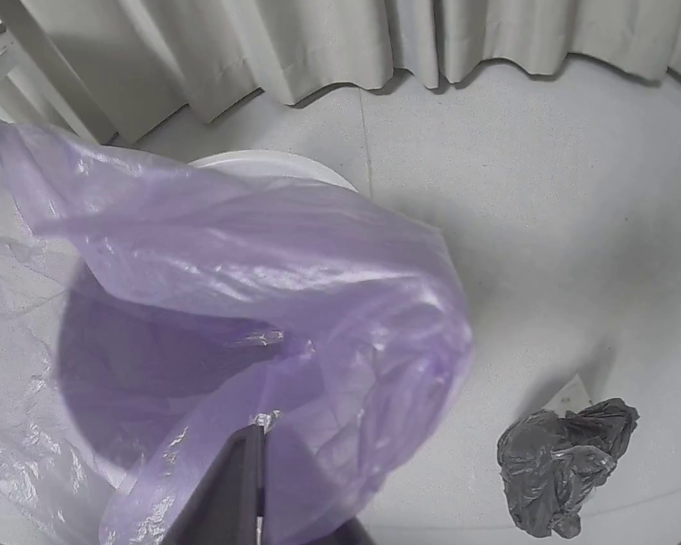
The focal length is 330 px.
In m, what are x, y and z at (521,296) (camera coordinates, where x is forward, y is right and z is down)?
(0.388, 0.220, 0.029)

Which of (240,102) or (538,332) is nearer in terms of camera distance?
(538,332)

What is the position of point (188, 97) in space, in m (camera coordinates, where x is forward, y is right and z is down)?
(0.592, -0.306, -0.374)

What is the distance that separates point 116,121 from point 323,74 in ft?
1.626

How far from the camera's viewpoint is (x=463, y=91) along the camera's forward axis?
1.937 feet

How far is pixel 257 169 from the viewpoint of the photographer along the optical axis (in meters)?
0.221

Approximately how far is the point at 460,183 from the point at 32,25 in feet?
2.777

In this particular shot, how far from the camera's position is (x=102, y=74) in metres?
0.523

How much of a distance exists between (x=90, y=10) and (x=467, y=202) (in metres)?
0.792

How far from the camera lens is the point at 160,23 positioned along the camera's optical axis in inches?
17.51

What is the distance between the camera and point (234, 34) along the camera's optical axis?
0.563 meters

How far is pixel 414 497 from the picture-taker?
0.986 ft

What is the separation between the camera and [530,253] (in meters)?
0.413

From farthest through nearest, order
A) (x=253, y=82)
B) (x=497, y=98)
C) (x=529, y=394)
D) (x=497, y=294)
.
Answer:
(x=253, y=82), (x=497, y=98), (x=497, y=294), (x=529, y=394)

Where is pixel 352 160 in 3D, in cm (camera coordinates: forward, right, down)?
(54.1, 2.3, -18.5)

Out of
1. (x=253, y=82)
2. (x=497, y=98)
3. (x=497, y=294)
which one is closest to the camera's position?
(x=497, y=294)

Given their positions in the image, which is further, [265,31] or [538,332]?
[265,31]

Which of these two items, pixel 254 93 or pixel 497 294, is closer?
pixel 497 294

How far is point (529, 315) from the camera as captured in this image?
14.81 inches

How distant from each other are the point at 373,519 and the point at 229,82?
79.5 cm

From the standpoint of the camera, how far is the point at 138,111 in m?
0.637

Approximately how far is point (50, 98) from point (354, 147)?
63.7 cm

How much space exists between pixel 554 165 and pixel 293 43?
489 mm
